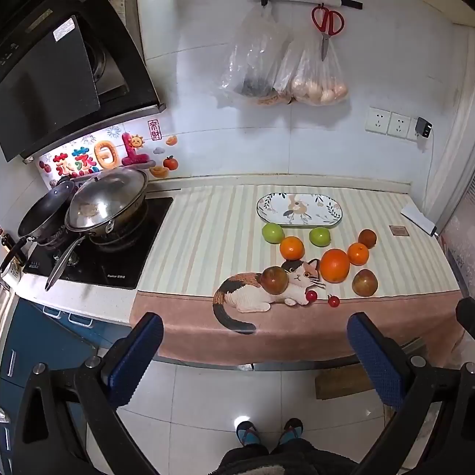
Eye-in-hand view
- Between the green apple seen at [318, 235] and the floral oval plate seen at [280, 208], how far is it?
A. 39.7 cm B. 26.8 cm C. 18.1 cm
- C. 18.1 cm
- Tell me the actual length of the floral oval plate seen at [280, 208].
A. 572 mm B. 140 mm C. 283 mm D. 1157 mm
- C. 283 mm
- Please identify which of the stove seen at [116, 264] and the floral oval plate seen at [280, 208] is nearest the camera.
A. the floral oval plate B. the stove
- B. the stove
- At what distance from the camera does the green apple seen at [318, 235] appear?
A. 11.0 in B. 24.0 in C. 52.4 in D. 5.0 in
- B. 24.0 in
